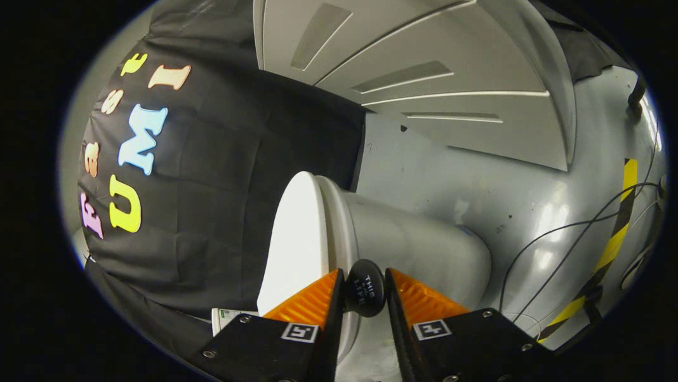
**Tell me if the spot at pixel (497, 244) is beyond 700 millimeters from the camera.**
no

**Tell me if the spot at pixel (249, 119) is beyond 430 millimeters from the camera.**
yes

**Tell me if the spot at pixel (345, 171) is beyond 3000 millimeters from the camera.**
no

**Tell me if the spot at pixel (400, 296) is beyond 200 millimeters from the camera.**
no

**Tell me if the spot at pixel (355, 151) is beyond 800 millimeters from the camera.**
yes

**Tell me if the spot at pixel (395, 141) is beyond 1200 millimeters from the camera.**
no

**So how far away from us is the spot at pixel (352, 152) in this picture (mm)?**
1073 millimeters

